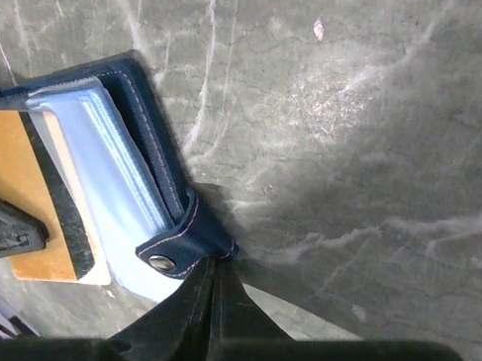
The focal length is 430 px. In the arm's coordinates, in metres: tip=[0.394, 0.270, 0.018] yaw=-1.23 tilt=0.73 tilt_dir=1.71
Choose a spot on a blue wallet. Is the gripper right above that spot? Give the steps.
Blue wallet: pixel (194, 237)
Where the gripper would land: (222, 259)
Error right in the picture ≈ -0.003 m
Error up in the picture ≈ 0.017 m
Picture right, in the arm's axes = (cos(yaw), sin(yaw)) = (cos(-1.23), sin(-1.23)) = (0.334, -0.942)
Picture up, in the arm's axes = (-sin(yaw), cos(yaw)) = (0.942, 0.334)
Move = error right × picture right + error up × picture up = -0.003 × (0.334, -0.942) + 0.017 × (0.942, 0.334) = (0.015, 0.009) m
New position = tip + move = (0.394, 0.270) + (0.015, 0.009) = (0.409, 0.279) m
Length of the move = √(0.015² + 0.009²) = 0.017 m
Lined up (within 0.02 m)? 0.017 < 0.02, so yes
